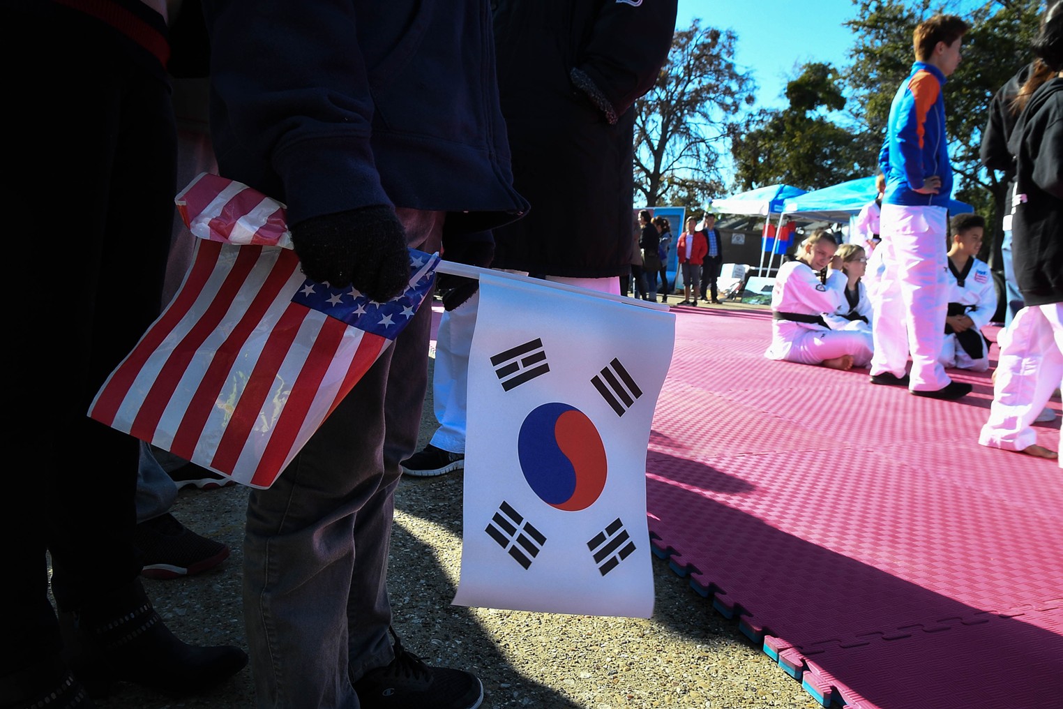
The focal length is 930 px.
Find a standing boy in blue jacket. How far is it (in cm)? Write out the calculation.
Location: (918, 219)
Edge pixels: (909, 388), (931, 18)
Span in pixels = √((931 − 909)² + (388 − 18)²) = 371 px
Real span ≈ 132.9 cm
Depth = focal length × real span / span in pixels = 930 × 132.9 / 371 = 333.1 cm
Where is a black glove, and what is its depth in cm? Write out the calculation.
Location: (355, 251)
Edge pixels: (291, 235), (408, 263)
Span in pixels = √((408 − 291)² + (263 − 235)²) = 120 px
Real span ≈ 11.7 cm
Depth = focal length × real span / span in pixels = 930 × 11.7 / 120 = 90.7 cm
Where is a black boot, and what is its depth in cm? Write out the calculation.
Location: (140, 648)
Edge pixels: (62, 627), (236, 672)
Span in pixels = √((236 − 62)² + (672 − 627)²) = 180 px
Real span ≈ 23.0 cm
Depth = focal length × real span / span in pixels = 930 × 23.0 / 180 = 118.8 cm
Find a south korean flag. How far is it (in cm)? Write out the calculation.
Location: (559, 449)
Edge pixels: (556, 611), (566, 286)
Span in pixels = √((566 − 556)² + (611 − 286)²) = 325 px
Real span ≈ 37.0 cm
Depth = focal length × real span / span in pixels = 930 × 37.0 / 325 = 105.9 cm
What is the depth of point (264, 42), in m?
0.92
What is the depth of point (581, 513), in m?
1.06
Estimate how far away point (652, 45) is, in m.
1.83
